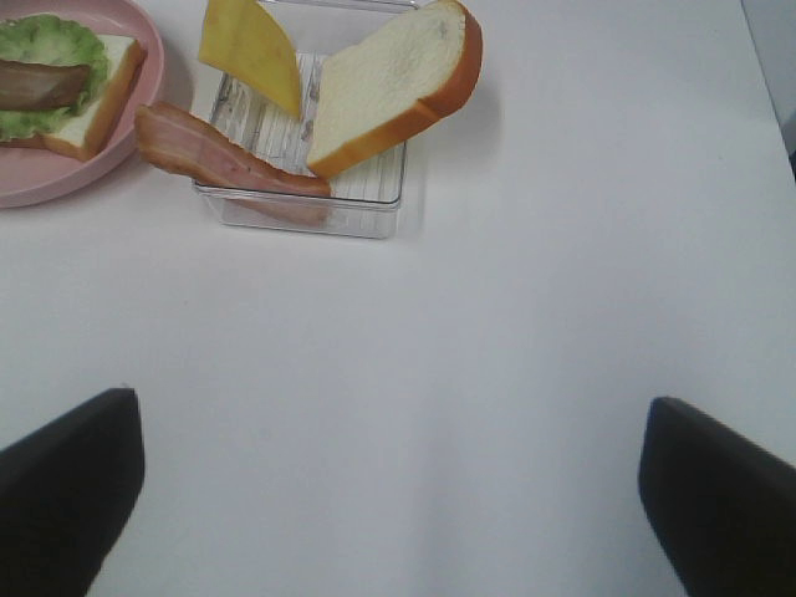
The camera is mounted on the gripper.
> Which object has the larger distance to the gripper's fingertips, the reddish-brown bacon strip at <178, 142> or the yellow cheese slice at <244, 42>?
The yellow cheese slice
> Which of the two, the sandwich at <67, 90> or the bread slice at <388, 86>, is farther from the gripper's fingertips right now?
The sandwich
